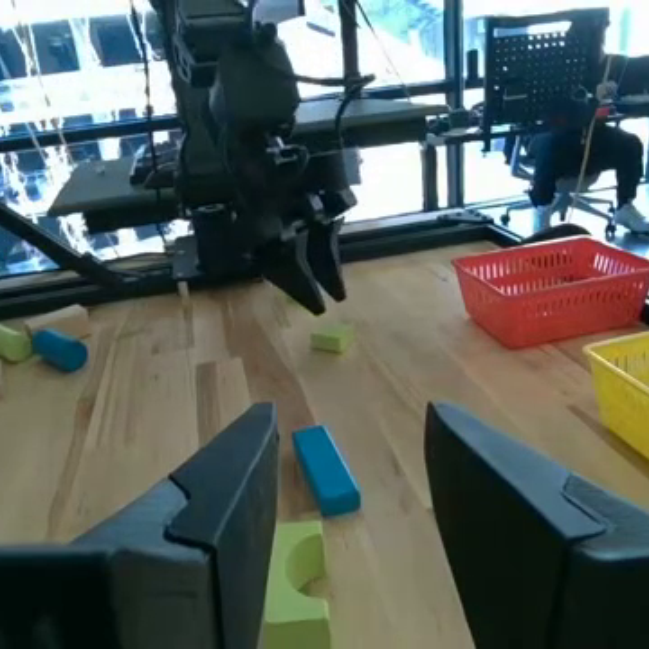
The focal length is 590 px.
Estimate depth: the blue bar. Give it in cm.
36.5
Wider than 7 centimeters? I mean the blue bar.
No
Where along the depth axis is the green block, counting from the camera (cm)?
29.4
